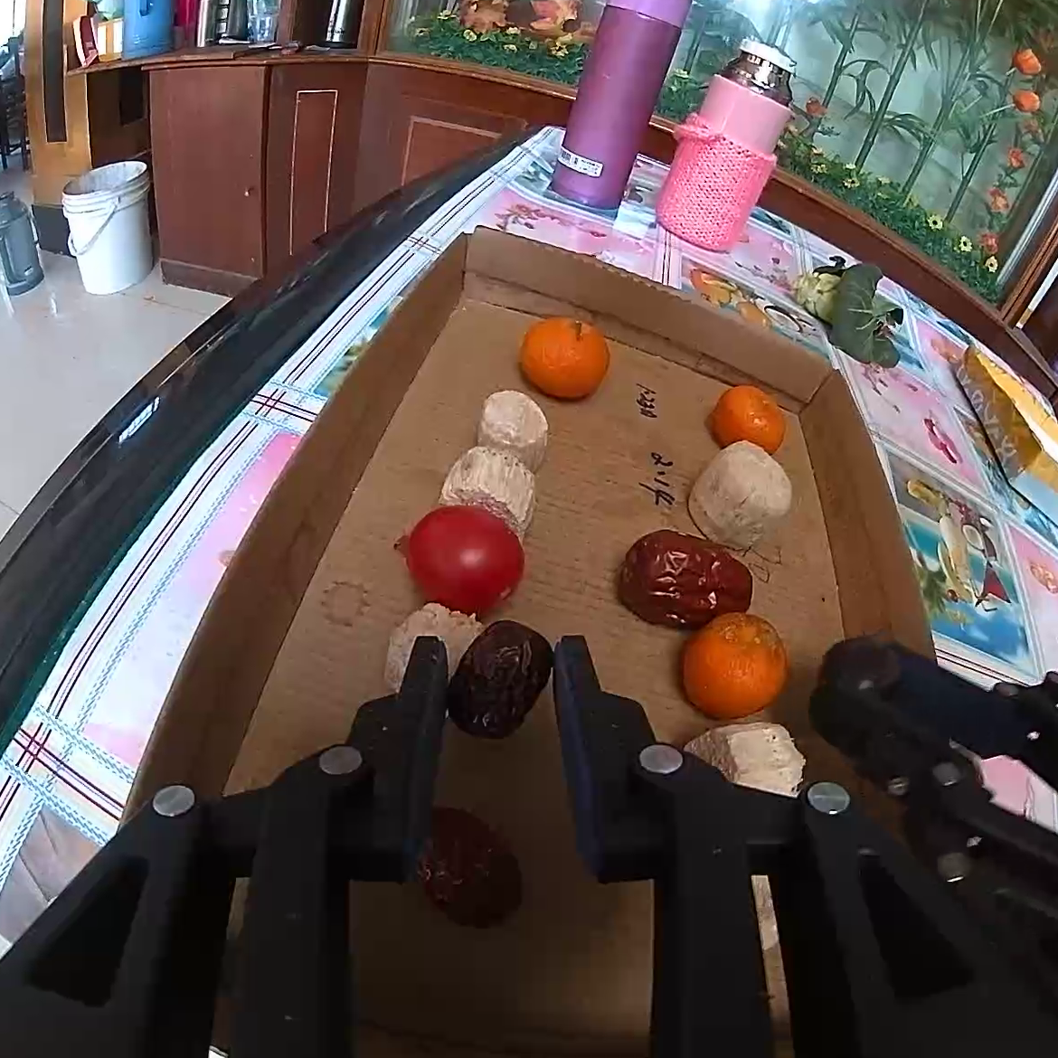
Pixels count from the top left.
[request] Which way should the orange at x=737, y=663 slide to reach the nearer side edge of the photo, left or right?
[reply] right
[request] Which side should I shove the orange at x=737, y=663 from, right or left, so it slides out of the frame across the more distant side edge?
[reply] right
